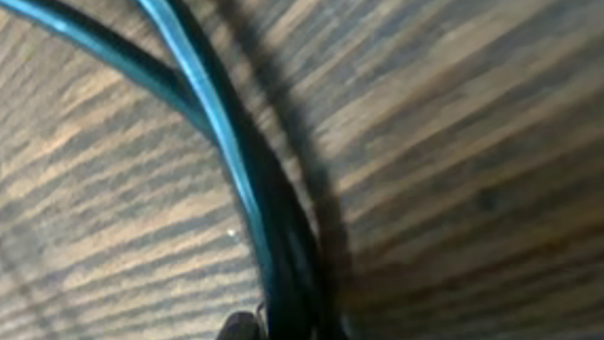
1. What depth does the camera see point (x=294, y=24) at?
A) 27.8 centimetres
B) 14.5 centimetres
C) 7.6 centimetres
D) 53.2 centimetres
C
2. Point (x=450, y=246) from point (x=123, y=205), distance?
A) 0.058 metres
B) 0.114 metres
A
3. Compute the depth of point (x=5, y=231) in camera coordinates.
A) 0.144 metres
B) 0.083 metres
A
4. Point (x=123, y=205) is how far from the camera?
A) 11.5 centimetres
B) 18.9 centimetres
A
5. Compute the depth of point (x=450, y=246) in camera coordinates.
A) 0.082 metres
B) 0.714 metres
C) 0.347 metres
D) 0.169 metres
A
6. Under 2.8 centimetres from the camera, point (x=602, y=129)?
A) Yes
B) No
B
